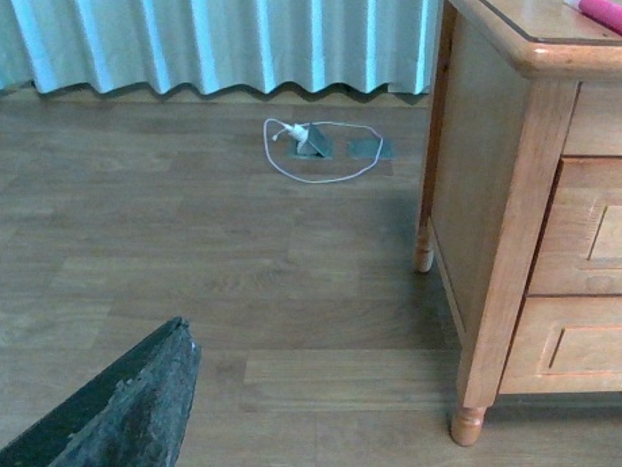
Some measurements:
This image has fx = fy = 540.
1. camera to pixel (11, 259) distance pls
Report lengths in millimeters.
1038 mm.
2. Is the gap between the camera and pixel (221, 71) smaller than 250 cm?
yep
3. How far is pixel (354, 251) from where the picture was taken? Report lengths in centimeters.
I'd estimate 104.2 cm.
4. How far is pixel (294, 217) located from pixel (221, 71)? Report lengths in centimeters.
Around 73.3 cm.
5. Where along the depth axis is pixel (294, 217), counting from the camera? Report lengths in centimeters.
114.2 cm, roughly.
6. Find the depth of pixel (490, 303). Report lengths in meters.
Pixel (490, 303) sits about 0.519 m away.
